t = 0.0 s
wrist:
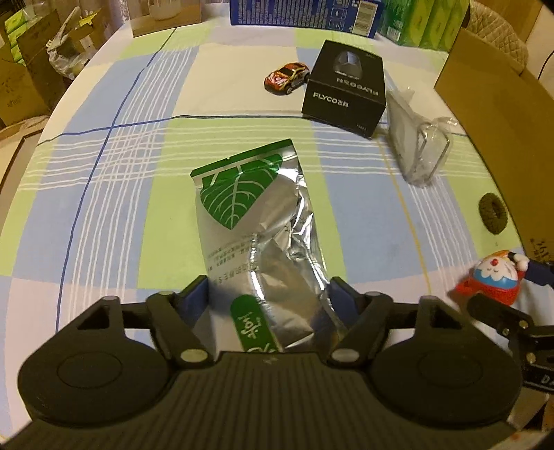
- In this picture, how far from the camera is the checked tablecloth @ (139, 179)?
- 0.204 m
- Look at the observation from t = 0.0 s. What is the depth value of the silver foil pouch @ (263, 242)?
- 0.135 m
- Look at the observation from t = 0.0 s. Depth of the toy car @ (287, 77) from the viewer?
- 0.260 m
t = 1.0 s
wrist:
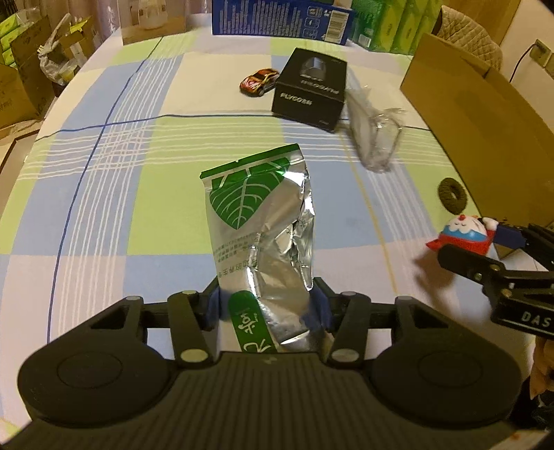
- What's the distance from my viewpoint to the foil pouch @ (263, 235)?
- 0.136 m
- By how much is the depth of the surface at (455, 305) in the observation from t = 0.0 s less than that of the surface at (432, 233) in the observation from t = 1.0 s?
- 0.067 m
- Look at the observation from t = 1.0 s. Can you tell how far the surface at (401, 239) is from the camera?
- 0.224 m
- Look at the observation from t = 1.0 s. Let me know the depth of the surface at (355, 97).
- 0.238 m
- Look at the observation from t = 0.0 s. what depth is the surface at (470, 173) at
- 0.243 m
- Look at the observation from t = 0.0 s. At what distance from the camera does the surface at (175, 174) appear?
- 0.208 m
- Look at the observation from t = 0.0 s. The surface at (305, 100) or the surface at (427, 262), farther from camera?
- The surface at (305, 100)
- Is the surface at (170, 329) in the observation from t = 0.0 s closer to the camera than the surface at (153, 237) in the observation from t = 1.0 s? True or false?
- True
